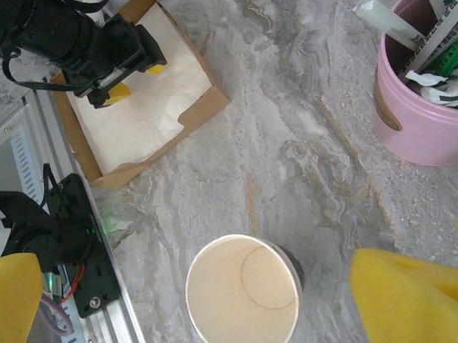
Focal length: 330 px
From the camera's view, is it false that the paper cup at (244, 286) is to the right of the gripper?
no
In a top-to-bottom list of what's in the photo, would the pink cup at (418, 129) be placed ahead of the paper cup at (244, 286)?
yes
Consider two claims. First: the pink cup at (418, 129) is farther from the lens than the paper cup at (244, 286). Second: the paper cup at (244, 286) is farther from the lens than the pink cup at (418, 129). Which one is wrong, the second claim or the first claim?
the first claim
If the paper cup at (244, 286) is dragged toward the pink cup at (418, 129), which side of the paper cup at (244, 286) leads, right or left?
right
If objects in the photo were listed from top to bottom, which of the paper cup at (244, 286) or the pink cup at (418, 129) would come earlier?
the pink cup
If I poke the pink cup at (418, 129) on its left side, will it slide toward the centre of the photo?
no
